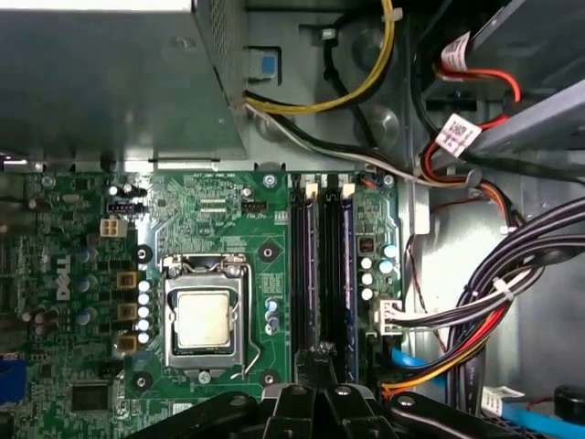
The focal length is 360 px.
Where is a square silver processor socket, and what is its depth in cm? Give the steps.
Pixel: (204, 311)
Opposite edges: (203, 290), (203, 347)
Size in the image = 347 - 290 = 57 px
True size: about 3.4 cm
Distance = focal length * true size / size in the image = 360 * 3.4 / 57 = 21.5 cm
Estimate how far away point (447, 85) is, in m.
0.210
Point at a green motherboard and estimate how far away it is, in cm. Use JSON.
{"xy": [122, 265], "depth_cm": 21.5}
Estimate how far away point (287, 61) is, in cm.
23.7
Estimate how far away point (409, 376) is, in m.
0.181
